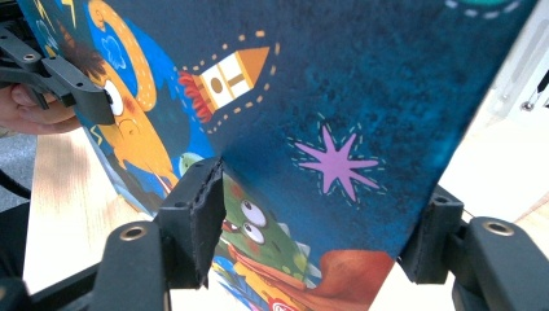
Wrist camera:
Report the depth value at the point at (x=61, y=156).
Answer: It's 296 mm away.
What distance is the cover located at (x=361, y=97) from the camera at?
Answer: About 66 mm.
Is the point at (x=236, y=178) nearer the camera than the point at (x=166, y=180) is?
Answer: yes
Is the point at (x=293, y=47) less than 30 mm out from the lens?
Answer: no
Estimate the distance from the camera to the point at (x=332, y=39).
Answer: Close to 64 mm.
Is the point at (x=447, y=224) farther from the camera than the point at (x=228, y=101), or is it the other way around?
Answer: The point at (x=228, y=101).
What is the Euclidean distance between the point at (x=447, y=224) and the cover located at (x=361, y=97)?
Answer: It's about 37 mm.
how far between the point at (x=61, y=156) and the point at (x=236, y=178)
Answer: Around 292 mm, point to point.
